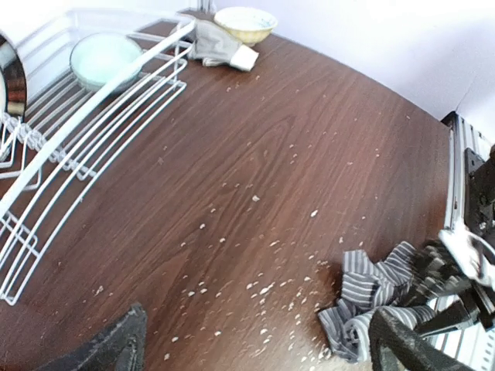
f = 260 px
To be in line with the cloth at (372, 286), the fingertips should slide 11.4 cm right.
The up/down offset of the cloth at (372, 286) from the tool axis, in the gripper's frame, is 9.5 cm down.
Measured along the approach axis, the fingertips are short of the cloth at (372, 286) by 10.9 cm.
